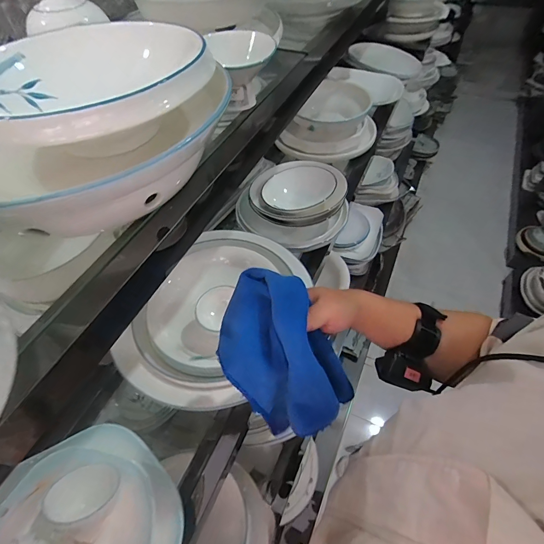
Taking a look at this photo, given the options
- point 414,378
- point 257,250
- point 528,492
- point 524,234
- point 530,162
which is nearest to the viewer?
point 528,492

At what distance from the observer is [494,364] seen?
0.983 ft

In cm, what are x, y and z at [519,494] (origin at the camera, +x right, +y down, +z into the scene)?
(13.9, 12.5, 19.3)

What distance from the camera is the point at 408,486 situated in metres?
0.244

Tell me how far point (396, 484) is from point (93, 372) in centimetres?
60.2

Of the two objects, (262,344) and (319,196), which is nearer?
(262,344)

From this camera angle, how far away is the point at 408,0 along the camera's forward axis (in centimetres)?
144.0

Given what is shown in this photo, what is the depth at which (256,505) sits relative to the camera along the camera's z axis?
703mm

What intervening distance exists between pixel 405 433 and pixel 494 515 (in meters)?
0.134

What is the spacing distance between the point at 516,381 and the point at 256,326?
22.3cm

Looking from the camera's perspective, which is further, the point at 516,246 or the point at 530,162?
the point at 530,162

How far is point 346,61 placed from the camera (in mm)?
1394

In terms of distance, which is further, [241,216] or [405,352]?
[241,216]

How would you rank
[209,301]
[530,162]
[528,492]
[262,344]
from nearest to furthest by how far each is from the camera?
[528,492] < [262,344] < [209,301] < [530,162]

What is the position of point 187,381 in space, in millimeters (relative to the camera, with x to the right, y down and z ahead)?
(-136, 176, 549)

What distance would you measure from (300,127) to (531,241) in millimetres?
1495

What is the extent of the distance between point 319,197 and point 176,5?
17.07 inches

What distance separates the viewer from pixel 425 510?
220 millimetres

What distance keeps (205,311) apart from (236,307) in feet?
0.789

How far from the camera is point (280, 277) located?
364 mm

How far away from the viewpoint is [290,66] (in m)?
0.701

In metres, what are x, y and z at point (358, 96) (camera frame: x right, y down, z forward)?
(0.265, -0.536, 1.047)

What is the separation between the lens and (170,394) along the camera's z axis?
1.741ft
